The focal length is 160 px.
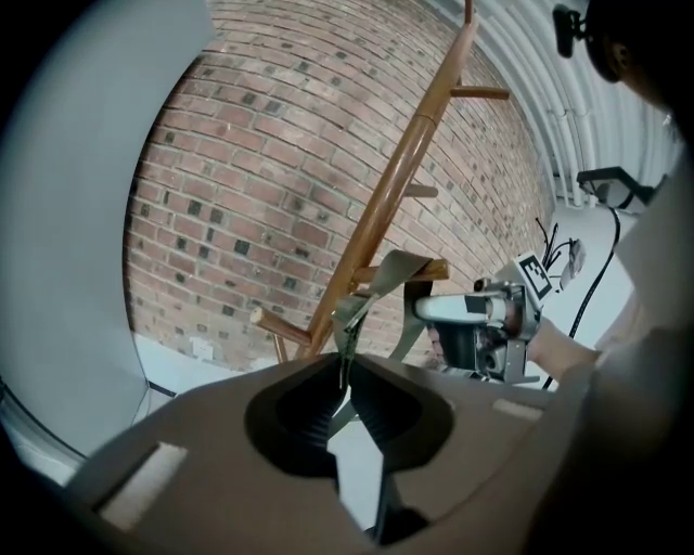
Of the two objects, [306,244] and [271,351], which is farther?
[271,351]

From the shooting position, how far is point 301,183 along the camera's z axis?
1.350 feet

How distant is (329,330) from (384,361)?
0.387ft

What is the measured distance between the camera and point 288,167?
0.386m

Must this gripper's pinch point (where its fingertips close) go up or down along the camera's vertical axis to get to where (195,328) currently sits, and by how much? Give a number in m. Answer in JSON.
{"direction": "down", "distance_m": 0.144}

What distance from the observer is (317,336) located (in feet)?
0.640

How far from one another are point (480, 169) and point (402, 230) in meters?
0.520

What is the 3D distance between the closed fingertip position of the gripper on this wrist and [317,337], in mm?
98

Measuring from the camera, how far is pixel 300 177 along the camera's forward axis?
0.404m

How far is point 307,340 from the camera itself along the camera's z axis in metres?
0.191

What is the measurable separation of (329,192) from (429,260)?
403mm

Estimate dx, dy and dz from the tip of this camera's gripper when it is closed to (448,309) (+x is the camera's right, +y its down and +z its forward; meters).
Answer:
(0.098, -0.019, 0.039)

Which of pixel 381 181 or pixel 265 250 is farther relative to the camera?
pixel 265 250

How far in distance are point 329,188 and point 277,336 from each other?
40.4 centimetres

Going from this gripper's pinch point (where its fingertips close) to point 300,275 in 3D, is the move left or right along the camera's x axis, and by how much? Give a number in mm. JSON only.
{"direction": "left", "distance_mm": 149}

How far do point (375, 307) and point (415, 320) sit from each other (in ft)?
1.539

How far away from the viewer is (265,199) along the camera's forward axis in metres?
0.402

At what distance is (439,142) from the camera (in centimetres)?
45.1

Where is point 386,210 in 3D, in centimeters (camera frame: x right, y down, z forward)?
(4.3, -6.8, 16.1)

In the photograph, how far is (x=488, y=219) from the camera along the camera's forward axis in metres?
0.645

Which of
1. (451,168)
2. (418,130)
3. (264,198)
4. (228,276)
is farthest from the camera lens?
(451,168)

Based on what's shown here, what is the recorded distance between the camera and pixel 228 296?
46.8 centimetres

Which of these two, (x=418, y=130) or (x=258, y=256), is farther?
(x=258, y=256)

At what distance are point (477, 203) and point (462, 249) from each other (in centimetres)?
23.1

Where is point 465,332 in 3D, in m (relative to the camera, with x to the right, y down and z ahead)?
(0.147, 0.069, 0.168)

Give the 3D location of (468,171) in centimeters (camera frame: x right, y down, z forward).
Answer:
(52.4, -44.3, 52.3)

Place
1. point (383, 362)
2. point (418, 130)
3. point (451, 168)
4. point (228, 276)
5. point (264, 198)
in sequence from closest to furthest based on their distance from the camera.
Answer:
point (383, 362)
point (418, 130)
point (264, 198)
point (228, 276)
point (451, 168)
